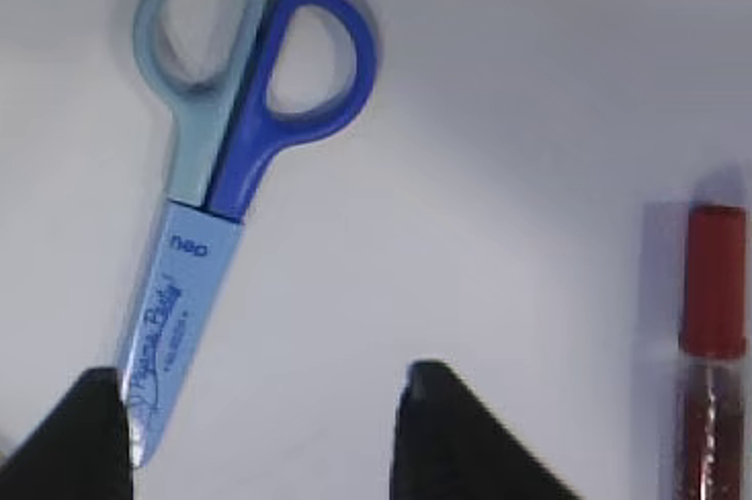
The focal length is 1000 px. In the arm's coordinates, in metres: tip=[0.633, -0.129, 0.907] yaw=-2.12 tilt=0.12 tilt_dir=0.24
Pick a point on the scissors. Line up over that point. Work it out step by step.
Scissors: pixel (228, 138)
Where the gripper would land: (286, 136)
Error right in the image ≈ -0.013 m
Error up in the image ≈ -0.001 m
Image right, in the arm's axes = (cos(yaw), sin(yaw)) = (cos(-2.12), sin(-2.12)) = (-0.522, -0.853)
Image up, in the arm's axes = (-sin(yaw), cos(yaw)) = (0.853, -0.522)
Move = error right × image right + error up × image up = -0.013 × (-0.522, -0.853) + (-0.001) × (0.853, -0.522) = (0.006, 0.012) m
New position = tip + move = (0.633, -0.129) + (0.006, 0.012) = (0.639, -0.117) m
Distance to move = √(0.006² + 0.012²) = 0.013 m
Lined up before the move (within 0.02 m)? 0.013 < 0.02, so yes
